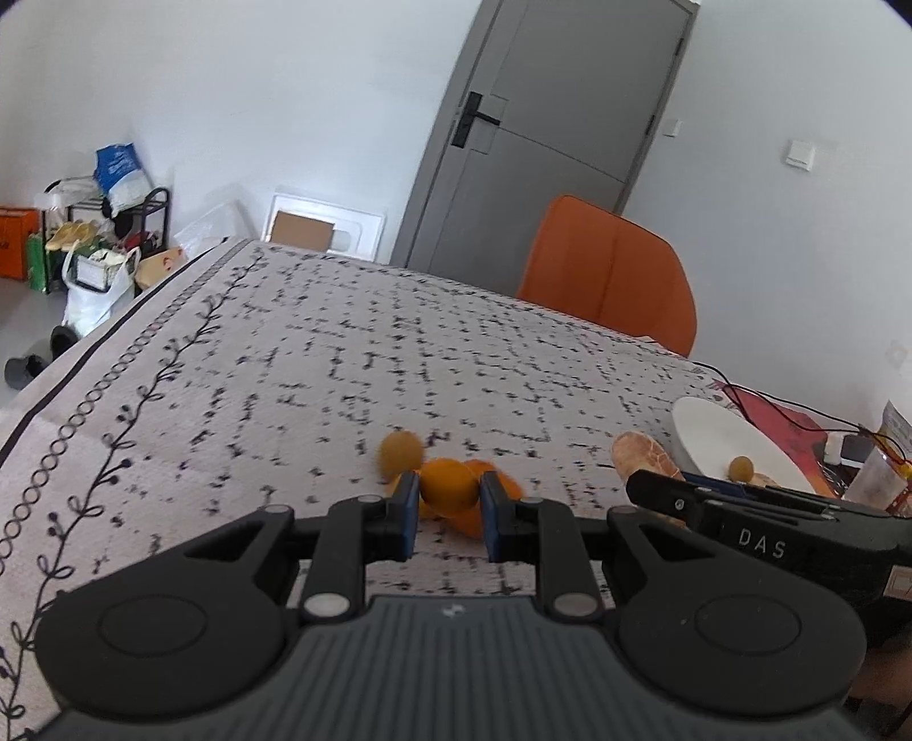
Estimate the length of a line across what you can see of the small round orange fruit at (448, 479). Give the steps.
True size ≈ 2.0 cm
Edges: (447, 459), (451, 516)
Size in pixels = √((451 − 447)² + (516 − 459)²) = 57 px
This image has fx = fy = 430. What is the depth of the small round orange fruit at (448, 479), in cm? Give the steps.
Depth = focal length × true size / size in pixels = 430 × 2.0 / 57 = 15.1 cm
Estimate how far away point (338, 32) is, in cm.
114.2
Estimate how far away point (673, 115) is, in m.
1.350
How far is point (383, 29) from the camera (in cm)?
116.2
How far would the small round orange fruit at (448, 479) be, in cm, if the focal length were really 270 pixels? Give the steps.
Depth = focal length × true size / size in pixels = 270 × 2.0 / 57 = 9.5 cm
